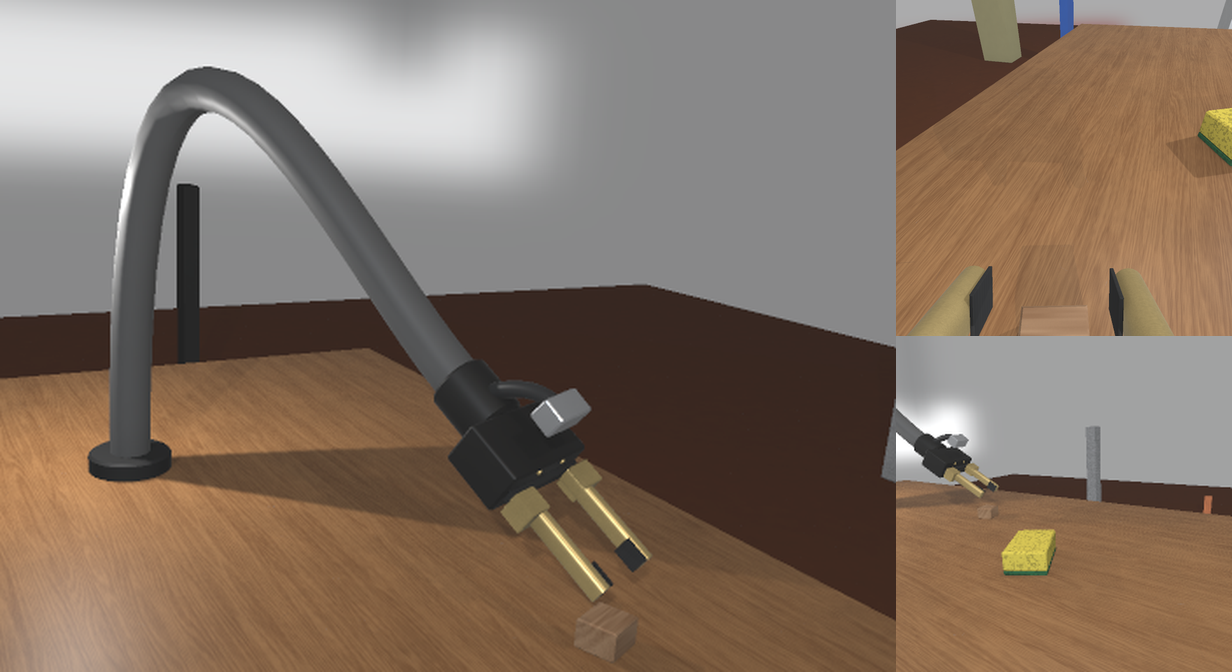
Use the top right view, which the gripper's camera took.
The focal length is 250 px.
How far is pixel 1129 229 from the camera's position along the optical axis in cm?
21.4

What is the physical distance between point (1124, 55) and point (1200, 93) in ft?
0.790

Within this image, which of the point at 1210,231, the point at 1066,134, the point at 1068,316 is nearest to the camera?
the point at 1068,316

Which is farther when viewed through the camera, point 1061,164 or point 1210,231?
point 1061,164

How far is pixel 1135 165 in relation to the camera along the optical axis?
0.917ft

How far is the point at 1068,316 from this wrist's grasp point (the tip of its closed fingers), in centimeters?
3.9

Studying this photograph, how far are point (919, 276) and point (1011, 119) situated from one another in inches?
9.35

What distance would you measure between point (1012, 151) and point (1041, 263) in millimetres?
154

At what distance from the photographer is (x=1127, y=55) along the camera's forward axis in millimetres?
589

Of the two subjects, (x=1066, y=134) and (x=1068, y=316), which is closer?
(x=1068, y=316)

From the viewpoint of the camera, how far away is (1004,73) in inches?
99.35

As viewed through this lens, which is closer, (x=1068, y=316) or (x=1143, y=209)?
(x=1068, y=316)

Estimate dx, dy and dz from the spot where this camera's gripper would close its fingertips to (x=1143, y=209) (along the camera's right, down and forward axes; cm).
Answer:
(7.9, -1.6, 11.7)

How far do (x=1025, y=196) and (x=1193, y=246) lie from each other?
153 mm

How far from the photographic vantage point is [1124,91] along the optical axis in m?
0.433

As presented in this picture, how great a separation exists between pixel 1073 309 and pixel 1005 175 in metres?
0.165

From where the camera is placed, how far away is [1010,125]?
357 millimetres

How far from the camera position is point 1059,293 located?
17.6 centimetres

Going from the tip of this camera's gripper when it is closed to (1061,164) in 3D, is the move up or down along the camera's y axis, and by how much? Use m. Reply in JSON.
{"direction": "up", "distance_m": 0.058}

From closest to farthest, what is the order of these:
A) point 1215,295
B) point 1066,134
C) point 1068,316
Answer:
point 1068,316
point 1215,295
point 1066,134

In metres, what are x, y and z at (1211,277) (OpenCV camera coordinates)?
(0.105, 0.078, 0.181)

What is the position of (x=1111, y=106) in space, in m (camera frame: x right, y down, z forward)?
(0.074, -0.095, 0.392)

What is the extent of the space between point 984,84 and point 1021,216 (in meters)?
2.357

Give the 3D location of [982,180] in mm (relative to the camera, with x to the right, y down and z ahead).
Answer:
(-87, 12, 270)

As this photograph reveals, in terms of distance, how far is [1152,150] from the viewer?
30.1cm

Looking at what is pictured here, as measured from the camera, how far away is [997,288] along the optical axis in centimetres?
18.0
